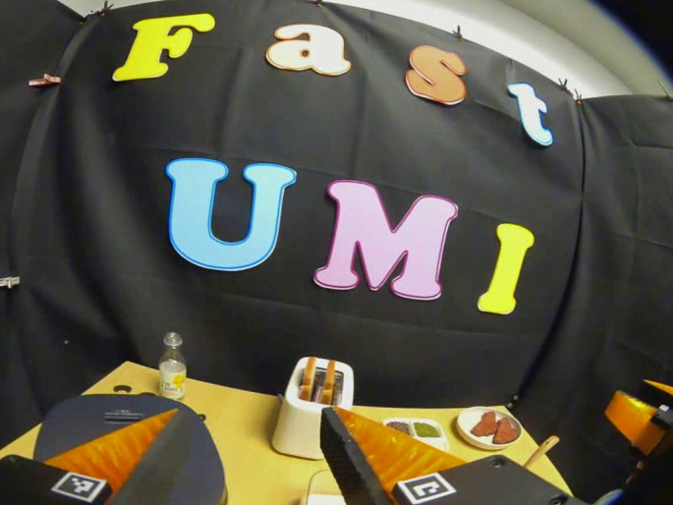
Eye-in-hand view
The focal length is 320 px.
* **est. distance pixel (35,293) to pixel (189,351) (millimetres):** 515
* **Distance (pixel (252,189), pixel (464,268)) (millimetres):** 566
* **depth to pixel (189,351) (millimetres):** 697
